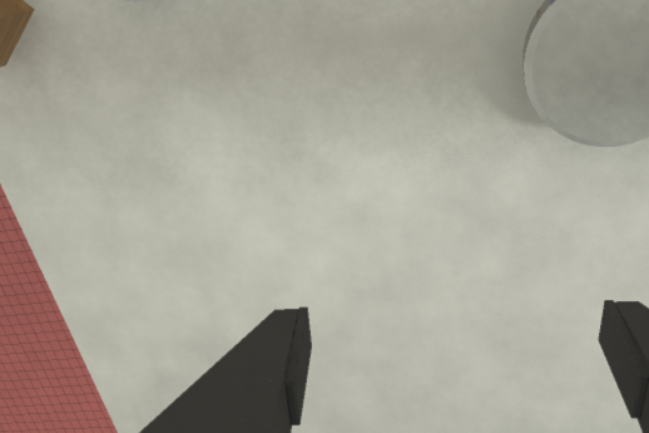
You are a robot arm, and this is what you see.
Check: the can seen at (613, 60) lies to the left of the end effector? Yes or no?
no
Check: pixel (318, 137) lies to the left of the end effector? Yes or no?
yes
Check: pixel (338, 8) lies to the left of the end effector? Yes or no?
yes
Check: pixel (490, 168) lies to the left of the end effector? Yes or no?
no
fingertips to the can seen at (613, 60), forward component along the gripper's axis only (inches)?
About 8.7 inches.
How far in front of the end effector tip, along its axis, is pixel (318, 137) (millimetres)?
278 millimetres.
